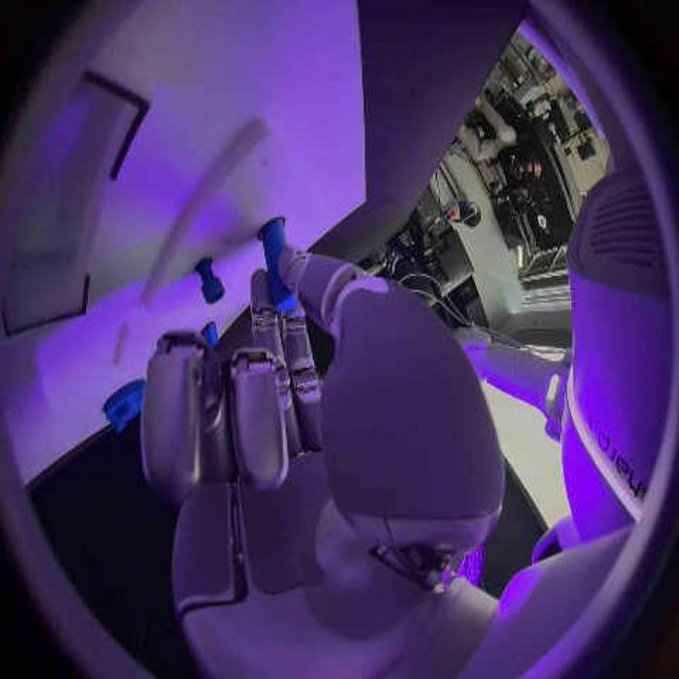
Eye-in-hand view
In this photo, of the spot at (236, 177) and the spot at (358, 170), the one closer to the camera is the spot at (236, 177).
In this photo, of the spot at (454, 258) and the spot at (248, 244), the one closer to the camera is the spot at (248, 244).
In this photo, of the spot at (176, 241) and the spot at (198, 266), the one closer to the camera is the spot at (176, 241).
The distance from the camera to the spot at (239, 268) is 14 centimetres.
